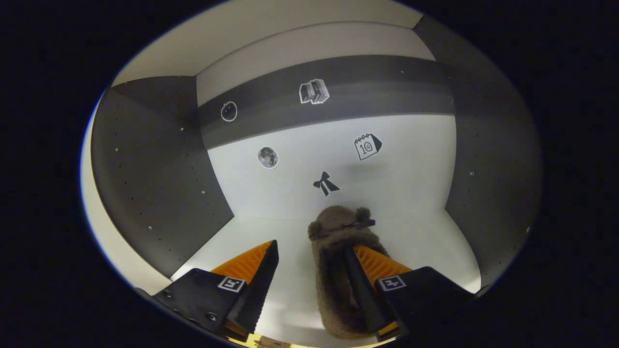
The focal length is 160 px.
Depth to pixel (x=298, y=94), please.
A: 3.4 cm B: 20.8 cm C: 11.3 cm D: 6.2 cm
B

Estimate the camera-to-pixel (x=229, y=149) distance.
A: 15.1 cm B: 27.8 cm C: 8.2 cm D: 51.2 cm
B

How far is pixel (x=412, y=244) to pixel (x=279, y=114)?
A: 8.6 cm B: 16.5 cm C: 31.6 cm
C

